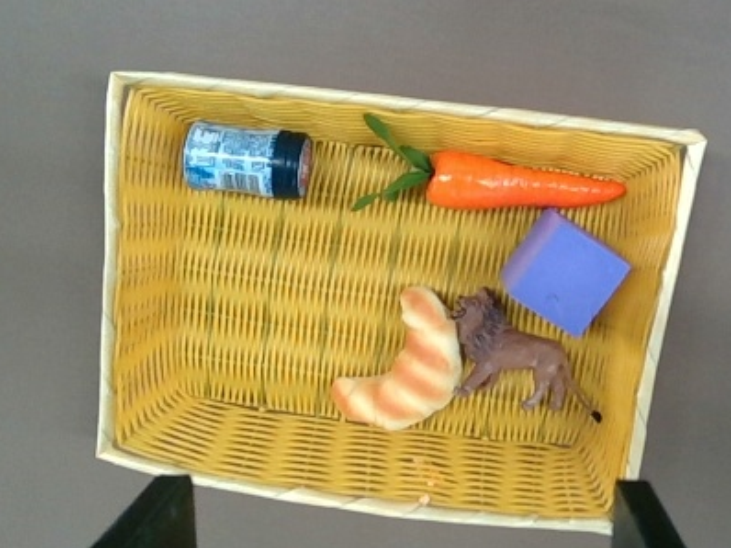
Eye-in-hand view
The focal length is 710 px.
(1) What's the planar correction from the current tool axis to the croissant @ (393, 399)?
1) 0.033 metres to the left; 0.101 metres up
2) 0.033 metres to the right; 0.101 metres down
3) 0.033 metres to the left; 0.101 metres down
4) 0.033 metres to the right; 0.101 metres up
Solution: 3
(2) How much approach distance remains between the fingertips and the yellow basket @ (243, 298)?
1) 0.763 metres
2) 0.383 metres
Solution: 2
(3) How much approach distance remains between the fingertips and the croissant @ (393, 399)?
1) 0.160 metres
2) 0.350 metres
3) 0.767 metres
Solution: 2
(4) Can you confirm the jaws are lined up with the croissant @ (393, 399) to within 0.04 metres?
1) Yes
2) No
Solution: 2
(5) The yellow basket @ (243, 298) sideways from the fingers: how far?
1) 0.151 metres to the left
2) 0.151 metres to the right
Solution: 1
